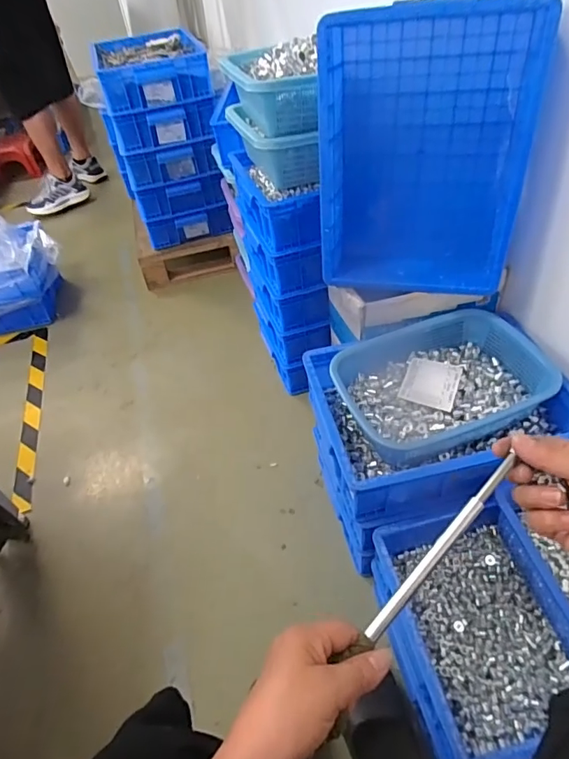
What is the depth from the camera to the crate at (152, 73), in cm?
139.1
